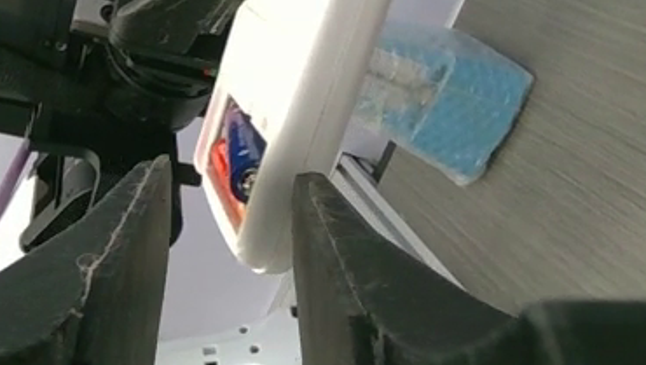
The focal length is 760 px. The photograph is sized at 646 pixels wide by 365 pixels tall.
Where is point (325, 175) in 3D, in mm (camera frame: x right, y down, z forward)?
(0, -2, 151)

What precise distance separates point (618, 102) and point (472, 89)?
106 mm

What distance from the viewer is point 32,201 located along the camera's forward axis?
35.9 centimetres

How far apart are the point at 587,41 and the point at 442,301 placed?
0.52m

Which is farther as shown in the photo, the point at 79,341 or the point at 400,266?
the point at 400,266

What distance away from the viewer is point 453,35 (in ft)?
2.04

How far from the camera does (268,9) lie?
0.543ft

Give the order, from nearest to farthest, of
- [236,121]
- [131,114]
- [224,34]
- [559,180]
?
[236,121], [224,34], [131,114], [559,180]

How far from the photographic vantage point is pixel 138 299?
105 mm

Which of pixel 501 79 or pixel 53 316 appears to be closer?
pixel 53 316

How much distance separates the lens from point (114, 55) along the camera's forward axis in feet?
0.93

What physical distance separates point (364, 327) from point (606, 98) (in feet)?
1.66

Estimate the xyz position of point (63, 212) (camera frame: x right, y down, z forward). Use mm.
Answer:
(-116, 13, 331)

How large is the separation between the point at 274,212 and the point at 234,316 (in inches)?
29.16

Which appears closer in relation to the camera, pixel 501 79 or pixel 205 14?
pixel 205 14

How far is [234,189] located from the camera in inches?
6.55

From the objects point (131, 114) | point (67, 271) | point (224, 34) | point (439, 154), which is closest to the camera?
point (67, 271)

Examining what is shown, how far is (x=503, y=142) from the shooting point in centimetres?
61.8

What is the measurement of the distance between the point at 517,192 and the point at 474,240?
0.181 feet

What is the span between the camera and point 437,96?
588 millimetres

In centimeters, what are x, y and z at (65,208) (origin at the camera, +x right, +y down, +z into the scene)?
(-11.5, 1.2, 33.0)

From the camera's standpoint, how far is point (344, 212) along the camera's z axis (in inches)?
4.78

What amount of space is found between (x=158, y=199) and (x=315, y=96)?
0.04m
